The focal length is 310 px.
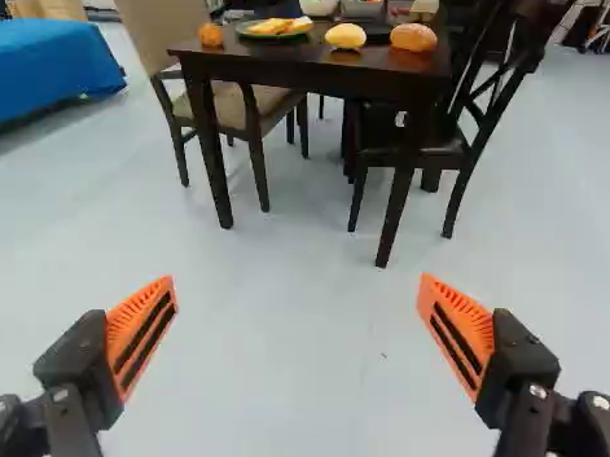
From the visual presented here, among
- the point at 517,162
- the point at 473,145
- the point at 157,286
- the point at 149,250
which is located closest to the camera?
the point at 157,286

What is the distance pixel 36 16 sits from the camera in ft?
14.59

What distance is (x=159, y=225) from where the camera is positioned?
137.1 centimetres

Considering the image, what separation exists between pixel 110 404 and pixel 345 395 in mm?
886

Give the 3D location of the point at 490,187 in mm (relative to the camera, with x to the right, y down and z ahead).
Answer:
(948, -214, 1594)

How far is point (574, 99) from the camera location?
98.31 inches

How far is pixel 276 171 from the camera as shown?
1683mm

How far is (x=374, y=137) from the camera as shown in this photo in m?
1.10

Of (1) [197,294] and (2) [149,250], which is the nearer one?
(1) [197,294]

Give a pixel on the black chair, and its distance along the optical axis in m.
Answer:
(526, 0), 0.905 m

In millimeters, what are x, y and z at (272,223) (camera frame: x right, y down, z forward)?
(-147, -24, 1385)

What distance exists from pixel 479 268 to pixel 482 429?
573 millimetres

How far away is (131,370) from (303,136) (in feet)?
5.47

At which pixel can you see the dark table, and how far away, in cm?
(298,74), 81.3 cm

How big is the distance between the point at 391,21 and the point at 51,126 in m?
2.32

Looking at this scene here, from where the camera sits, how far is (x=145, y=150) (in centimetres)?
185.8

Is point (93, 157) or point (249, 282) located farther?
point (93, 157)

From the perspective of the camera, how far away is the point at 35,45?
1784mm

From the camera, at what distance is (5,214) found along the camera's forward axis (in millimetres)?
1424
